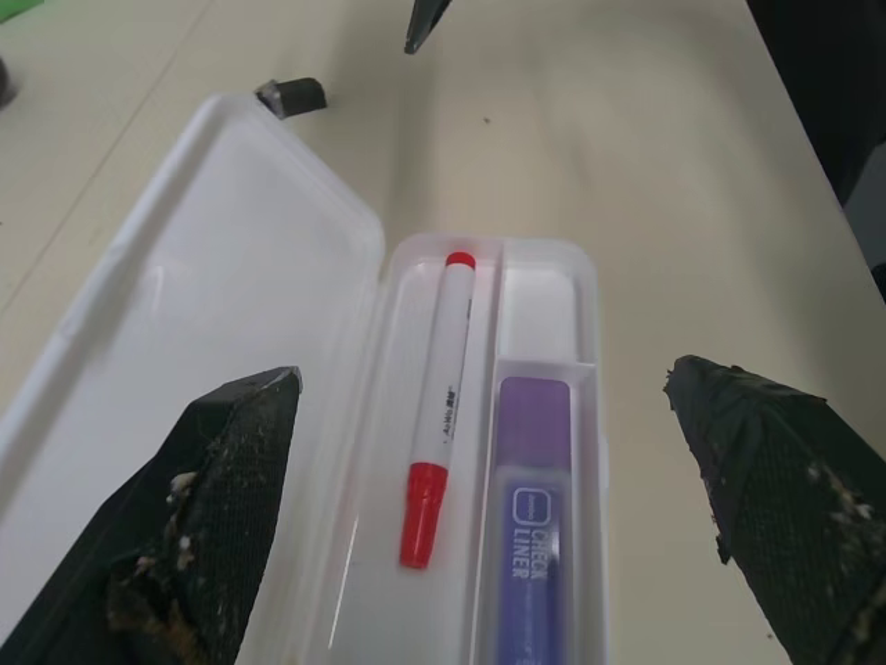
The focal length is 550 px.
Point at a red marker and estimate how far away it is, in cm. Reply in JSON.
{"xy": [436, 417], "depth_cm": 19.6}
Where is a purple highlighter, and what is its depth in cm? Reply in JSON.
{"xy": [533, 518], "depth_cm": 17.0}
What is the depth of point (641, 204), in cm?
25.9
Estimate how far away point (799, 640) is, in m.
0.068
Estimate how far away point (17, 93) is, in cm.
35.2
